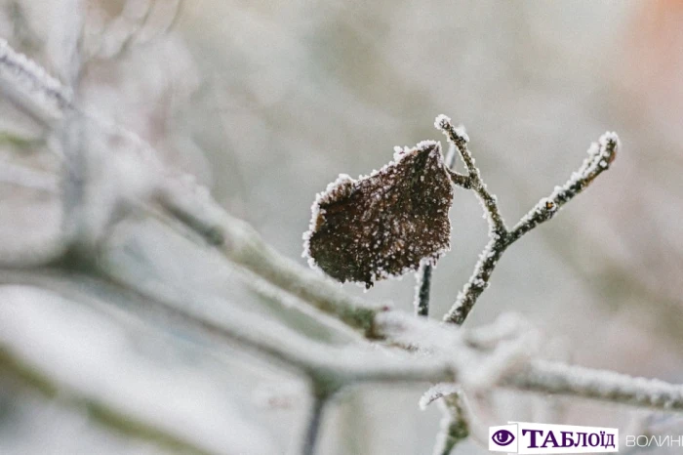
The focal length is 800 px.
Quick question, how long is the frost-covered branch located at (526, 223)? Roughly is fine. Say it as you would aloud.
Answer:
Forty-eight millimetres.
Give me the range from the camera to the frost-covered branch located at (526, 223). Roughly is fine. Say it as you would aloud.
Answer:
One hundred fifty-eight millimetres.
